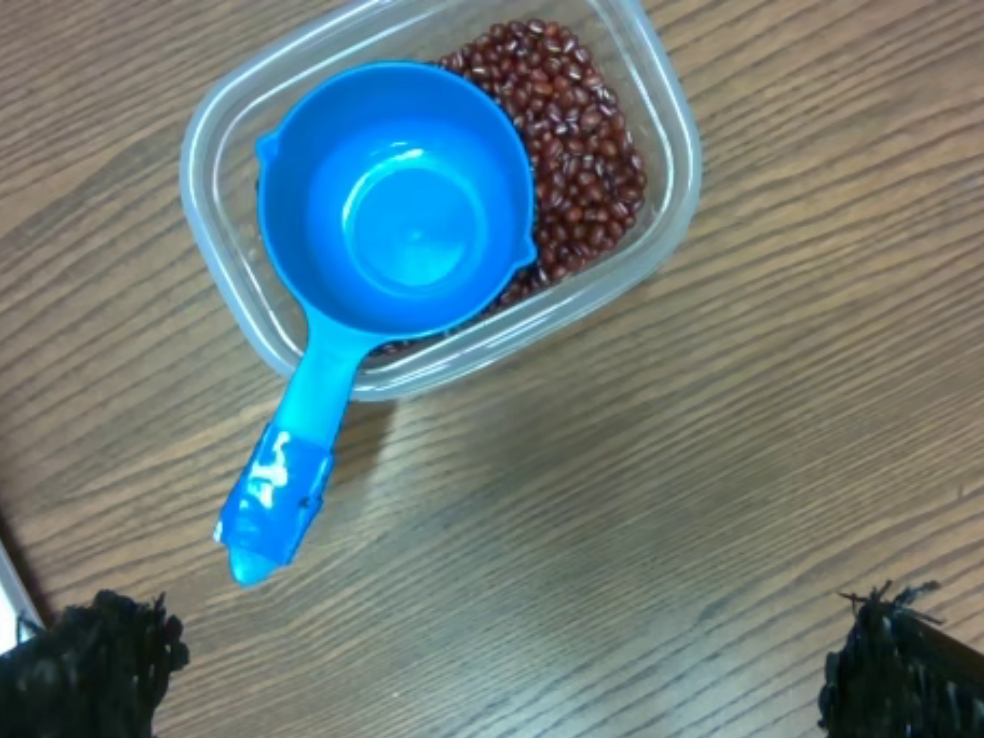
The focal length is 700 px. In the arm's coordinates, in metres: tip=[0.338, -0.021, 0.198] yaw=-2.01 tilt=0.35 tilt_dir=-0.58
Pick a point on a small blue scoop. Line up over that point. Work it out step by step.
Small blue scoop: at (398, 190)
Spot straight below the gripper: (487, 428)
Gap right in the picture ≈ -0.033 m
Gap up in the picture ≈ 0.095 m
Picture right, in the arm's axes = (cos(yaw), sin(yaw)) = (cos(-2.01), sin(-2.01)) = (-0.425, -0.905)
Picture up, in the arm's axes = (-sin(yaw), cos(yaw)) = (0.905, -0.425)
Move = gap right × picture right + gap up × picture up = -0.033 × (-0.425, -0.905) + 0.095 × (0.905, -0.425) = (0.100, -0.011) m
New position = tip + move = (0.338, -0.021) + (0.100, -0.011) = (0.438, -0.032) m
Length of the move = √(0.100² + (-0.011)²) = 0.101 m
Lined up before the move (within 0.02 m)? 0.101 ≥ 0.02, so no
